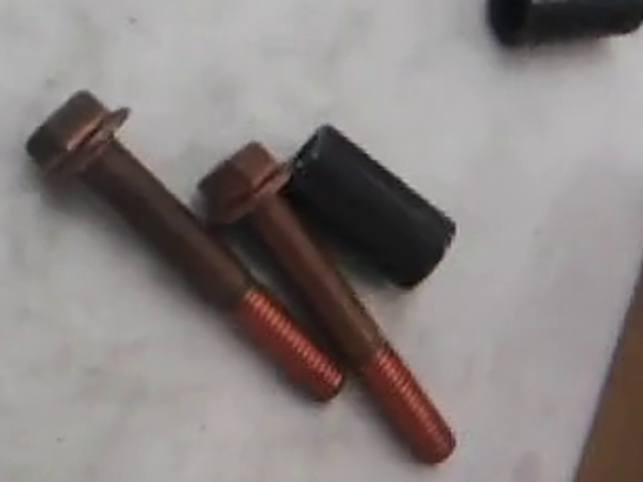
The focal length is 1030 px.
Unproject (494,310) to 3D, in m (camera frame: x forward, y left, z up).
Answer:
(0.224, -0.038, -0.015)

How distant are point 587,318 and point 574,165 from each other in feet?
0.119

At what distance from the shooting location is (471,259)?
0.735 ft

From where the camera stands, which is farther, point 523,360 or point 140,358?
point 523,360

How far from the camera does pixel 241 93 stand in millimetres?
212

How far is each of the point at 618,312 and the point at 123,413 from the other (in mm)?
116

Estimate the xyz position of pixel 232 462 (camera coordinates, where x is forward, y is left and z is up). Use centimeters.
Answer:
(19.6, 1.7, -4.2)

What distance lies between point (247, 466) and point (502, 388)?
60mm

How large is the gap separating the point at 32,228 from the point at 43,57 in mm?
33

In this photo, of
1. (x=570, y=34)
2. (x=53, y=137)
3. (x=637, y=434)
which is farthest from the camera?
(x=570, y=34)

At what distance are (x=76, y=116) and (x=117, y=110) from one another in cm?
1.7

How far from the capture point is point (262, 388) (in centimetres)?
20.1

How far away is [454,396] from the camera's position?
8.51 inches

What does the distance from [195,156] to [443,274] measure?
58mm

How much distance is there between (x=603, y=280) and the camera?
23.6 cm

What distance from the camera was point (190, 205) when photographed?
203 millimetres

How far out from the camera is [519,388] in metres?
0.222

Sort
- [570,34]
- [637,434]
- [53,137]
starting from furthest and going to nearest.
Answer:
[570,34], [637,434], [53,137]

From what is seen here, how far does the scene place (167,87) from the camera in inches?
8.14

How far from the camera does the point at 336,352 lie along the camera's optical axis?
20.2cm

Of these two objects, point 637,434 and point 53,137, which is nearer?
point 53,137

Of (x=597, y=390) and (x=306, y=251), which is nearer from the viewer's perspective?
(x=306, y=251)

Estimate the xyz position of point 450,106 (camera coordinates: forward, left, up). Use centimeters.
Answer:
(23.0, -2.9, 3.0)
